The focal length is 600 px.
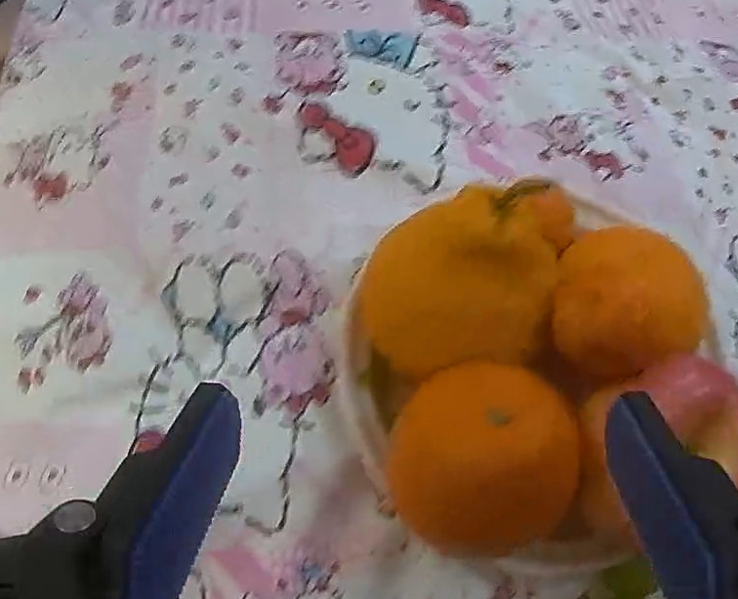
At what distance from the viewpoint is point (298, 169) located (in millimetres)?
328

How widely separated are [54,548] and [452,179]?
0.296 m

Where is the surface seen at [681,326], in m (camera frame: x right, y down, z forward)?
(0.135, 0.014, 0.237)

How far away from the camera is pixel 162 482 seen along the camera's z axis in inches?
3.51

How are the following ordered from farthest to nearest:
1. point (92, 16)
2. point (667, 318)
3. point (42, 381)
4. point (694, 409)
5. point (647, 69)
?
point (647, 69) → point (92, 16) → point (42, 381) → point (667, 318) → point (694, 409)

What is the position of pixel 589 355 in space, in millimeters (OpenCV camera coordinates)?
(82, 22, 214)

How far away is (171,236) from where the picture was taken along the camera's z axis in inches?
11.88

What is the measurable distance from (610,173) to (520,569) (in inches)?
9.38

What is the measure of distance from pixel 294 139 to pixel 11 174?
178 mm

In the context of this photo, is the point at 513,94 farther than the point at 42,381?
Yes

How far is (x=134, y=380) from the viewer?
0.269 metres

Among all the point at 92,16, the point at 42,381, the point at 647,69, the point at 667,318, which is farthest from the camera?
the point at 647,69

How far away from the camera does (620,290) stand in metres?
0.208

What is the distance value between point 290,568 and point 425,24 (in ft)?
1.154

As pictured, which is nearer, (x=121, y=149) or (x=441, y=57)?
(x=121, y=149)

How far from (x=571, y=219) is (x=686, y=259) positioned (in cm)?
6.1

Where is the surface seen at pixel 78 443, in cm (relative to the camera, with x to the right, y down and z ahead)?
(-13.5, 6.9, 25.1)

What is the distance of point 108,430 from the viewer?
255 millimetres

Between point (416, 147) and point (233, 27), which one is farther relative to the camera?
point (233, 27)

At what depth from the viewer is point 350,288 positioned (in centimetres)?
30.0

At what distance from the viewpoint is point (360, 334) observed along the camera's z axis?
0.893 feet

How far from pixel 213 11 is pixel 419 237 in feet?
0.854

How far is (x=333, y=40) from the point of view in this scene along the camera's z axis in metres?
0.376
